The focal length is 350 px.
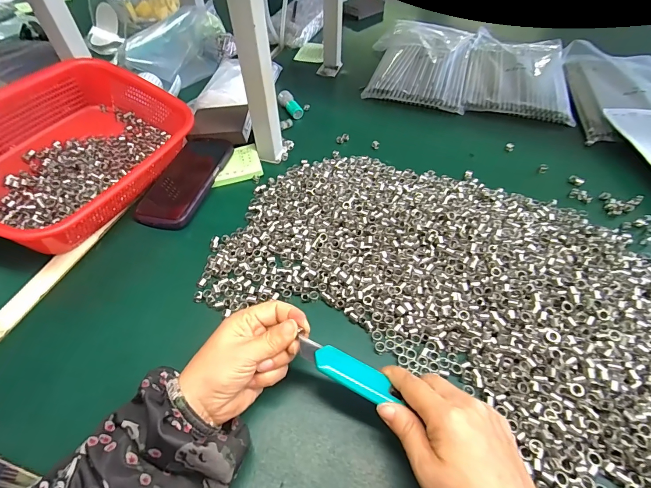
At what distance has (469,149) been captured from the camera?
0.566m

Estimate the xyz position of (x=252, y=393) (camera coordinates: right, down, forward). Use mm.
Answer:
(-61, 125, 292)

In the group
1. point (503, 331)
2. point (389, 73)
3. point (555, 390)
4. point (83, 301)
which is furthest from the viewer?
point (389, 73)

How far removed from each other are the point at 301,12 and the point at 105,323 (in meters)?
0.843

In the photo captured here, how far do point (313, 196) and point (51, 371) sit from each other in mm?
331

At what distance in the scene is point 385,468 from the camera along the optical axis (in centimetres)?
28.1

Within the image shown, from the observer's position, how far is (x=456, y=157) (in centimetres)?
55.3

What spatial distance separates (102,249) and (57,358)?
0.475ft

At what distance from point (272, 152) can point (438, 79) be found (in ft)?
1.235

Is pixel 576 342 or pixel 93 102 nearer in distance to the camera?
pixel 576 342

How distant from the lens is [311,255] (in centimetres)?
40.8

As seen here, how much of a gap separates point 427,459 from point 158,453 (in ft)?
0.585

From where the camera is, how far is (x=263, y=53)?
42.5 cm

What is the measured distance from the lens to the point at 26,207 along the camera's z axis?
42.7 centimetres

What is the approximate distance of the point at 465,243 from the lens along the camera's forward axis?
15.46 inches

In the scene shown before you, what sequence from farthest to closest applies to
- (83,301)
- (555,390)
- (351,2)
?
(351,2) > (83,301) > (555,390)

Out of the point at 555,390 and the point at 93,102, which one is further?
the point at 93,102

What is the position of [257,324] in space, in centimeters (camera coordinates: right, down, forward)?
(-5.7, 6.8, 29.4)

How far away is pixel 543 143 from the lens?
0.578 m

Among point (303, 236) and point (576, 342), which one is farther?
point (303, 236)

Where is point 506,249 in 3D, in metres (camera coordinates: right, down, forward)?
(0.203, 0.006, 0.391)

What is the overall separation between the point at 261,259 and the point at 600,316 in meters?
0.356

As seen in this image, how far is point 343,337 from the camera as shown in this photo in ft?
1.173
